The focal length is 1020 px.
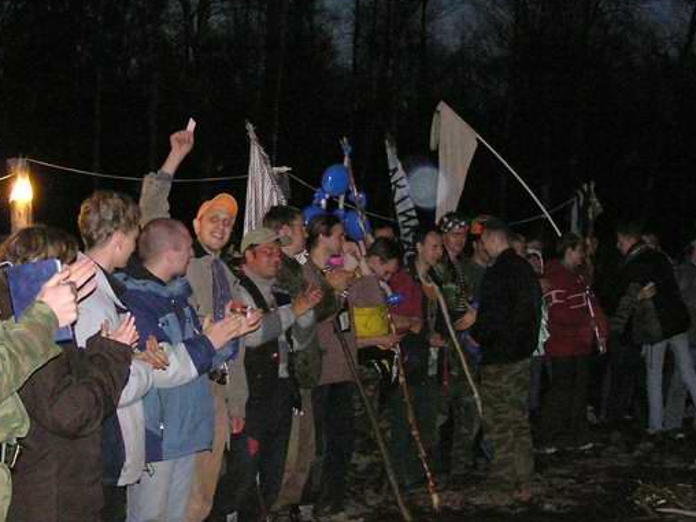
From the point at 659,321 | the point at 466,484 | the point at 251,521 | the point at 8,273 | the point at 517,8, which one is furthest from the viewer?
the point at 517,8

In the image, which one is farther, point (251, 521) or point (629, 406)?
point (629, 406)

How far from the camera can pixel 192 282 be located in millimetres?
5805

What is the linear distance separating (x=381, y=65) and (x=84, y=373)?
25.8 metres

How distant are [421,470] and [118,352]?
4981mm

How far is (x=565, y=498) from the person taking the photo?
7930mm

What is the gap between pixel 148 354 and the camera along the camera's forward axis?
4416 mm

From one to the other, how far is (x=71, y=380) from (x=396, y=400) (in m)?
4.56

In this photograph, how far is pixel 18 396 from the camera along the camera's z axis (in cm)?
357

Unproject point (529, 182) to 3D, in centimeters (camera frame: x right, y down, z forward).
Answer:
(522, -225, 2946)

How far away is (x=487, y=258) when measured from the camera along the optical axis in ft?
30.0

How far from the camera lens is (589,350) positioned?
971 centimetres

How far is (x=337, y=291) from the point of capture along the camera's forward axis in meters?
7.19

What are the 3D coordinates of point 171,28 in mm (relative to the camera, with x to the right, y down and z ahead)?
(-4234, -5601, 24393)

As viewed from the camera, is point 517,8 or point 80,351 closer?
point 80,351

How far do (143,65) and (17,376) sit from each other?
931 inches

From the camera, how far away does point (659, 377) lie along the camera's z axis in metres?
10.3

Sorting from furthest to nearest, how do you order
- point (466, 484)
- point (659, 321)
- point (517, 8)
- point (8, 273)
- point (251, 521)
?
point (517, 8) → point (659, 321) → point (466, 484) → point (251, 521) → point (8, 273)

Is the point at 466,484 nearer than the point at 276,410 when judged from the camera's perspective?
No

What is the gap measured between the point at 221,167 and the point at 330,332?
19100 mm

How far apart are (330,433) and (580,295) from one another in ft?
10.9

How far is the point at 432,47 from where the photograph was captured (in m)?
30.0

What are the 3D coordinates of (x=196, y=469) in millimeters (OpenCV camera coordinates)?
(-857, 1177, 5799)
